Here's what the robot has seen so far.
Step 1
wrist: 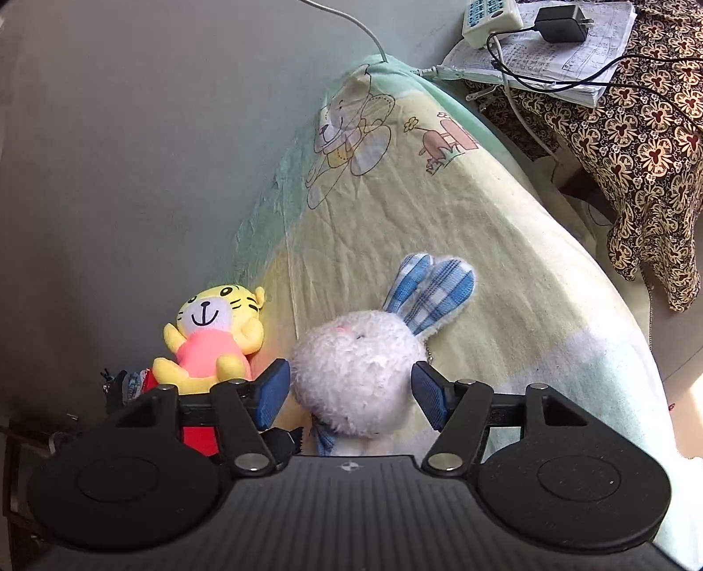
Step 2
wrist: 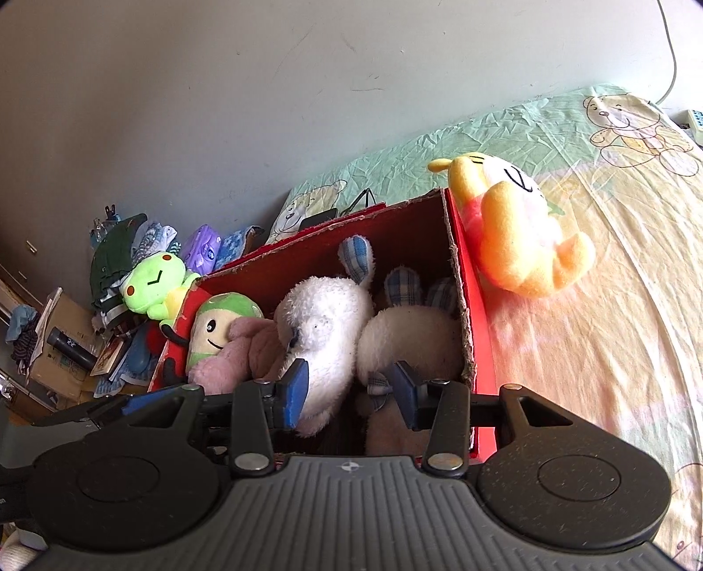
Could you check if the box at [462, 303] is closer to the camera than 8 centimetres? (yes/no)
no
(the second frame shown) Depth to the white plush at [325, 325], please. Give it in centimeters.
21.2
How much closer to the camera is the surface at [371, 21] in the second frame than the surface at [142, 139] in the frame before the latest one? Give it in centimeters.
6.7
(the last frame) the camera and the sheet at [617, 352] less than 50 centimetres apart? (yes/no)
yes
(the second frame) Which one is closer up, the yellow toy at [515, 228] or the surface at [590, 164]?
yellow toy at [515, 228]
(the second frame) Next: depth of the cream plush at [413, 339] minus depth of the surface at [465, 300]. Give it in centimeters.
3.1
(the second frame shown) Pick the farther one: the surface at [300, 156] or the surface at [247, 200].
surface at [247, 200]
